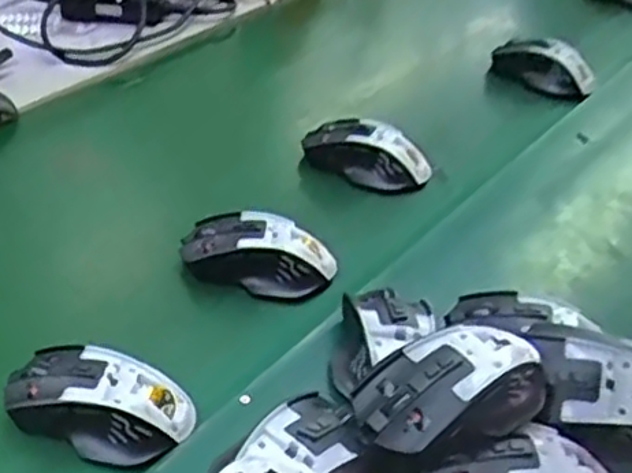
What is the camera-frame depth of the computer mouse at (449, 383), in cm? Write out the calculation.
Edges: (353, 412), (541, 360)
True size across the line of sight ~ 11.3 cm
Apparent size = sqrt((541 - 353)**2 + (412 - 360)**2) = 195 px
Focal length ~ 830 px
Distance = focal length * true size / apparent size = 830 * 11.3 / 195 = 48.1 cm
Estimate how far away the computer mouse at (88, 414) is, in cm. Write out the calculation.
Edges: (19, 367), (182, 442)
True size across the line of sight ~ 11.1 cm
Apparent size = sqrt((182 - 19)**2 + (442 - 367)**2) = 179 px
Distance = focal length * true size / apparent size = 830 * 11.1 / 179 = 51.5 cm
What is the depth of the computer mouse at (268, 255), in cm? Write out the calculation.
Edges: (189, 232), (335, 277)
True size across the line of sight ~ 11.8 cm
Apparent size = sqrt((335 - 189)**2 + (277 - 232)**2) = 153 px
Distance = focal length * true size / apparent size = 830 * 11.8 / 153 = 64.0 cm
